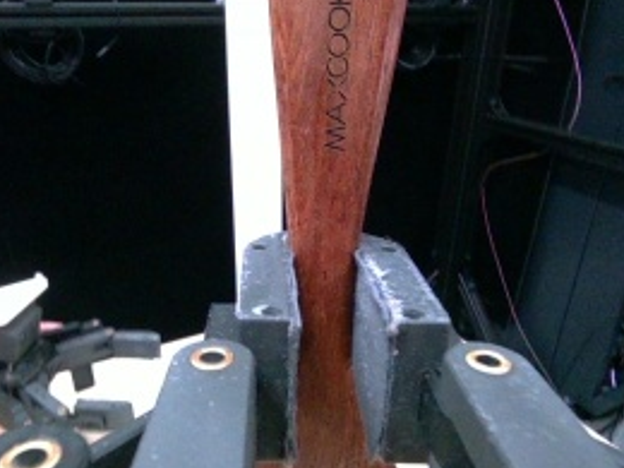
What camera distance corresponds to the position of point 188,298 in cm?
120.1

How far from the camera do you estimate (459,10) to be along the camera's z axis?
48.42 inches

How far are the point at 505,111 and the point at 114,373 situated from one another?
1.150 m

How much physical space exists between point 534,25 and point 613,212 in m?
0.470

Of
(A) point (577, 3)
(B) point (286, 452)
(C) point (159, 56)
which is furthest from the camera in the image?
(A) point (577, 3)

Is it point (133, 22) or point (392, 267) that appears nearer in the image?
point (392, 267)

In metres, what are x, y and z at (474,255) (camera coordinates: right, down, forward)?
(0.458, 0.062, 1.534)

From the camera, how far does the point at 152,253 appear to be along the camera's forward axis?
111.6cm

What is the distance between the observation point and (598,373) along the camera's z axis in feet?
4.468

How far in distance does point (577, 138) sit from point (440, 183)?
0.397 meters

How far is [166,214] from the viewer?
110.0 cm

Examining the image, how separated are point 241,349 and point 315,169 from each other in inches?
1.27

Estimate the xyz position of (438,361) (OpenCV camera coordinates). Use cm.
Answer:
(1.8, 1.8, 7.6)

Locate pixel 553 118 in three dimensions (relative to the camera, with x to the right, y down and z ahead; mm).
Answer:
(564, -271, 1278)

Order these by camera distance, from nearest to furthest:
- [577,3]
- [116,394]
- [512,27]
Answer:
[116,394] < [577,3] < [512,27]

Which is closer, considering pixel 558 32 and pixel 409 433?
pixel 409 433

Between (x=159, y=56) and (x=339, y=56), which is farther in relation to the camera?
(x=159, y=56)

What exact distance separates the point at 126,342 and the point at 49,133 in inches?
26.23

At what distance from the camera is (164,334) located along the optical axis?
120.3 centimetres

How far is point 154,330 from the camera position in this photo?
3.895ft

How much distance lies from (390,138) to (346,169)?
4.163 feet

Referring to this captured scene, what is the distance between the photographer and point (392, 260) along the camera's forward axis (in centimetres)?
9.2

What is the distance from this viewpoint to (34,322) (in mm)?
380
